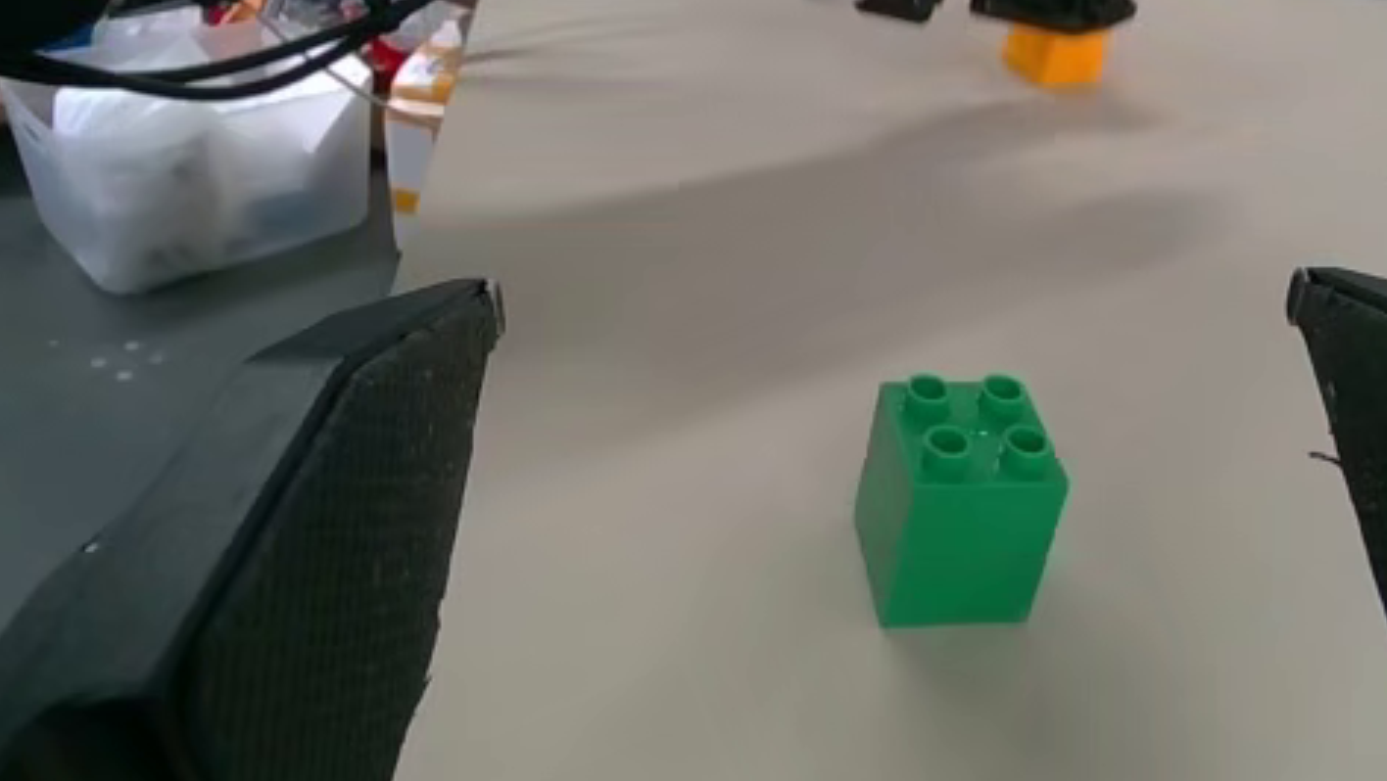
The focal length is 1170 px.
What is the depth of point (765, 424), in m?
0.284
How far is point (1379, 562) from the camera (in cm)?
9.1
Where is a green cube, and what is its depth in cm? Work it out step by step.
Location: (962, 494)
Edge pixels: (962, 383), (962, 620)
Apparent size = 620 - 383 = 237 px
Real size ≈ 4.8 cm
Depth = focal length · real size / apparent size = 1170 · 4.8 / 237 = 23.7 cm
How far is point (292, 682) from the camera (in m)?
0.063
